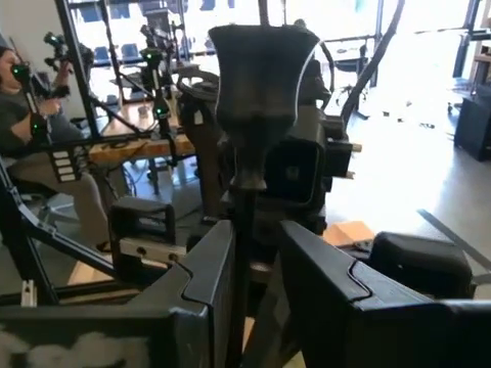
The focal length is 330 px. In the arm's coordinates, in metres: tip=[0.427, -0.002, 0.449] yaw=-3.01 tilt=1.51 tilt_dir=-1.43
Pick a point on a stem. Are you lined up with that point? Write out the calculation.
Stem: at (246, 230)
Spot straight below the gripper: (273, 335)
Offset right in the image ≈ -0.005 m
Offset up in the image ≈ 0.001 m
Image right, in the arm's axes = (cos(yaw), sin(yaw)) = (cos(-3.01), sin(-3.01)) = (-0.991, -0.131)
Image up, in the arm's axes = (-sin(yaw), cos(yaw)) = (0.131, -0.991)
Move = offset right · image right + offset up · image up = -0.005 · (-0.991, -0.131) + 0.001 · (0.131, -0.991) = (0.005, 0.000) m
Goal = tip + move = (0.427, -0.002) + (0.005, 0.000) = (0.432, -0.002) m
Length of the move = √(0.005² + 0.000²) = 0.005 m
Lined up (within 0.02 m)? 0.005 < 0.02, so yes
